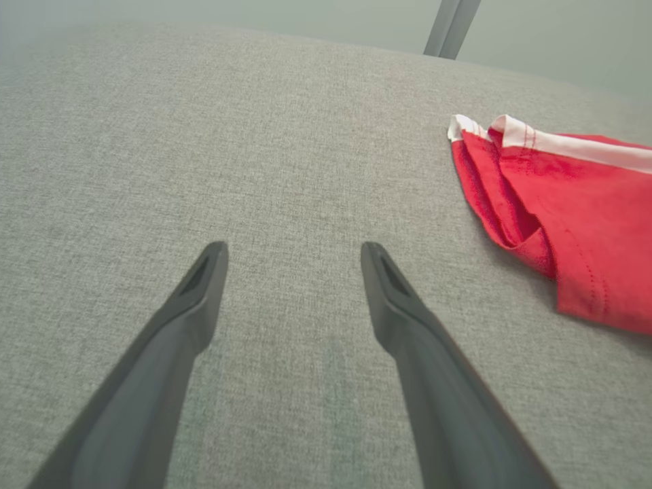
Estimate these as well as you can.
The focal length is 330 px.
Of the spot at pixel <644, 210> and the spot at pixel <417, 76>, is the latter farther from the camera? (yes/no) yes
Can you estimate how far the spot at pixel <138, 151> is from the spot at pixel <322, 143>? 4.5 inches
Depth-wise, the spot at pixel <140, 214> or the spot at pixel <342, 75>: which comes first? the spot at pixel <140, 214>
